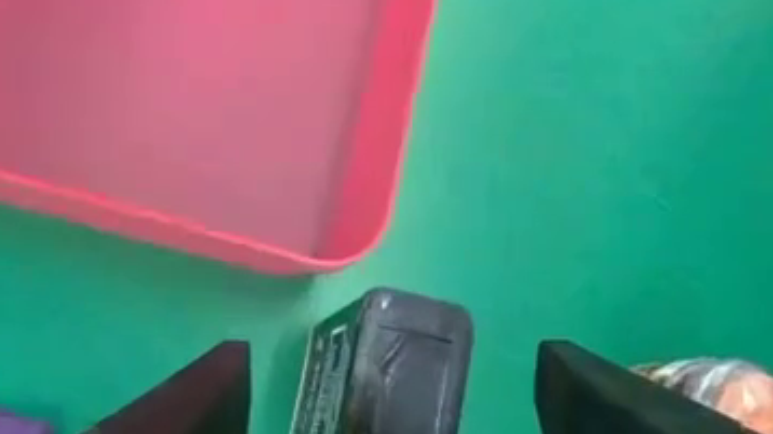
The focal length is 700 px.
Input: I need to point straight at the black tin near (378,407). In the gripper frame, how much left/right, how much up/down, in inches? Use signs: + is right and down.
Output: 0.1, 1.7
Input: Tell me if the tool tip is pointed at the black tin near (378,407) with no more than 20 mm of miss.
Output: no
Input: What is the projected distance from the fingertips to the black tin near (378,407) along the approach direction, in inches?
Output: 2.2
